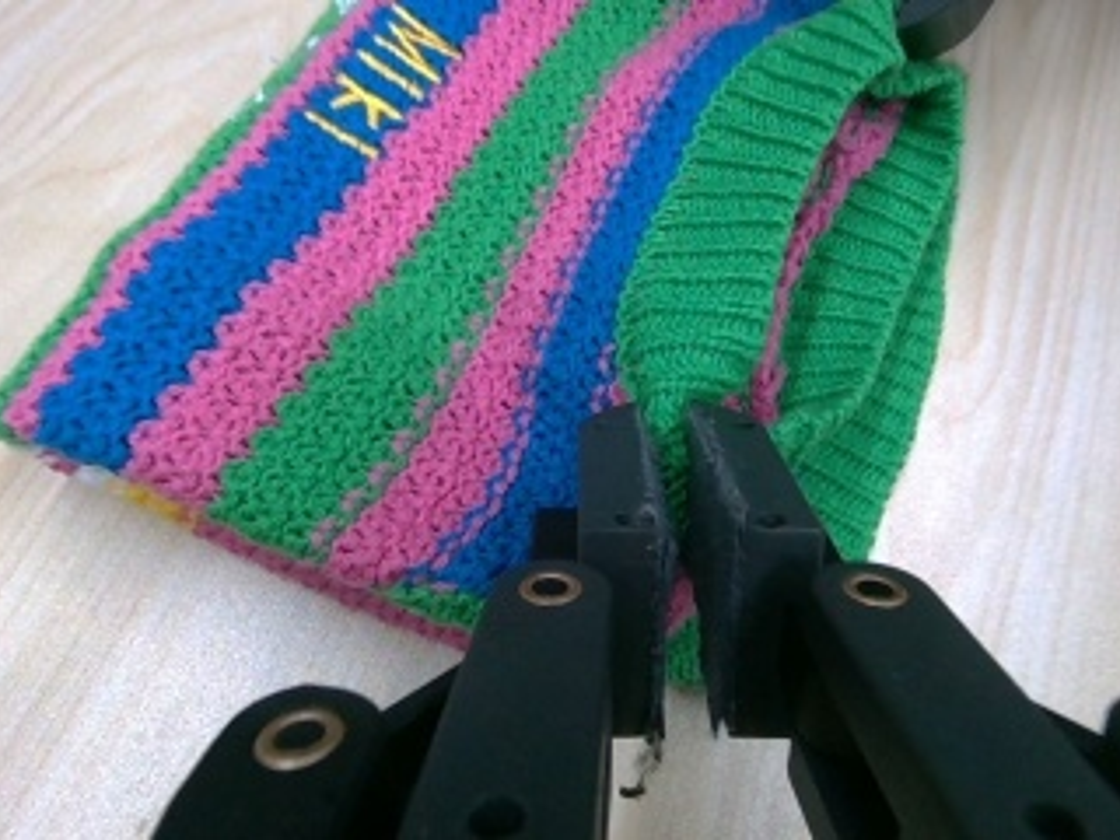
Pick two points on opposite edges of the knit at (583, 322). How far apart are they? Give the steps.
Physical size ≈ 13.4 cm
Opposite edges: (54, 322), (939, 322)
Size in pixels = 939 - 54 = 885 px
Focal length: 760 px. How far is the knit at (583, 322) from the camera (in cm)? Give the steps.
Depth = focal length · physical size / size in pixels = 760 · 13.4 / 885 = 11.5 cm
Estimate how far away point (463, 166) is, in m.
0.125
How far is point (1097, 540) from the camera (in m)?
0.134
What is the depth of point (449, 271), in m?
0.114
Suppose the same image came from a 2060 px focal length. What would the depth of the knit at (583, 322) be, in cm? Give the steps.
Depth = focal length · physical size / size in pixels = 2060 · 13.4 / 885 = 31.2 cm
